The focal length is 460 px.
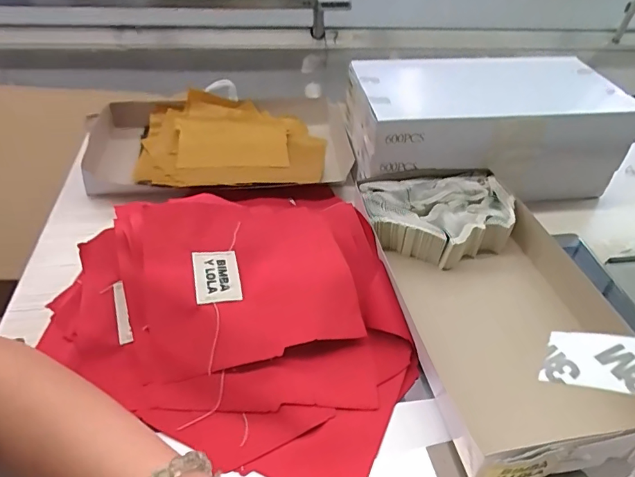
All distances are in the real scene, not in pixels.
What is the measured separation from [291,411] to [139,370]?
0.120 m

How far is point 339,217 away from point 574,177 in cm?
29.1

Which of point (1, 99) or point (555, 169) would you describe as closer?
point (555, 169)

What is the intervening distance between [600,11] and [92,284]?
158.7 centimetres

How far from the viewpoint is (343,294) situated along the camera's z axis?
15.26 inches

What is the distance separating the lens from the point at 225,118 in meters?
0.645

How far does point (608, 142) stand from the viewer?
1.691 ft

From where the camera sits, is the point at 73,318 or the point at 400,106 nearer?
the point at 73,318

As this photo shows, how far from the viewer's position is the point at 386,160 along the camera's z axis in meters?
0.505

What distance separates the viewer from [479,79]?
57.8cm

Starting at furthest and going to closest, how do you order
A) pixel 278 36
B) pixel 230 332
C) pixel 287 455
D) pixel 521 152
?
pixel 278 36, pixel 521 152, pixel 230 332, pixel 287 455

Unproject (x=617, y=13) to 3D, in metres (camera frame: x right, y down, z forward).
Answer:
(0.884, -0.664, 1.354)

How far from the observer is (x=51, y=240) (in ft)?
1.630

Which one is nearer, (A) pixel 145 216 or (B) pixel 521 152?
(A) pixel 145 216

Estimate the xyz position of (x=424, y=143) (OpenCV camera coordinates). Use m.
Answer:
(0.115, -0.101, 0.493)

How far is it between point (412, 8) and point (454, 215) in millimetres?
1034

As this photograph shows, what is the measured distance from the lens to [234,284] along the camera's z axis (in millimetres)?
372

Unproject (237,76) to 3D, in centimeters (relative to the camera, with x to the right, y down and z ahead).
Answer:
(-16.9, -34.4, 99.5)

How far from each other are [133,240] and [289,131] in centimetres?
32.9

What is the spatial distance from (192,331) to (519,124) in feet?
1.260

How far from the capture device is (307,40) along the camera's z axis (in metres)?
1.071

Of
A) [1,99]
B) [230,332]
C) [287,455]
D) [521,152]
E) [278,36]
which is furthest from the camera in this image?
[278,36]

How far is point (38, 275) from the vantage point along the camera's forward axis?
469 millimetres
